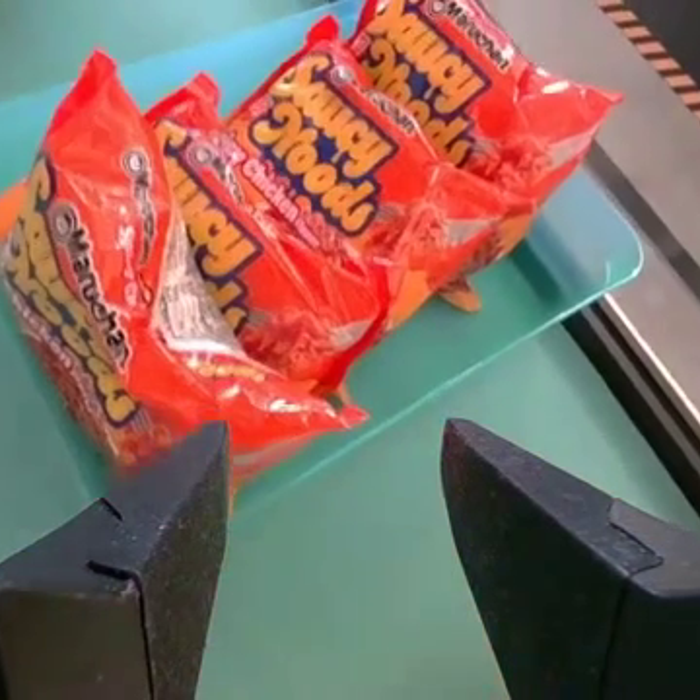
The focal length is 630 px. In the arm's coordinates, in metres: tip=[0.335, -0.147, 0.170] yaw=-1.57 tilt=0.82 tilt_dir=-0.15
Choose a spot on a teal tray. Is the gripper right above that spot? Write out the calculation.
Teal tray: pixel (588, 253)
Going straight down, the gripper lands at: (254, 571)
Offset right in the image ≈ 0.154 m
Offset up in the image ≈ 0.143 m
Image right, in the arm's axes = (cos(yaw), sin(yaw)) = (cos(-1.57), sin(-1.57)) = (0.001, -1.000)
Image up, in the arm's axes = (-sin(yaw), cos(yaw)) = (1.000, 0.001)
Move = offset right × image right + offset up × image up = 0.154 × (0.001, -1.000) + 0.143 × (1.000, 0.001) = (0.143, -0.154) m
Target = tip + move = (0.335, -0.147) + (0.143, -0.154) = (0.478, -0.301) m
Length of the move = √(0.143² + (-0.154)²) = 0.210 m
Lined up (within 0.02 m)? 0.210 ≥ 0.02, so no
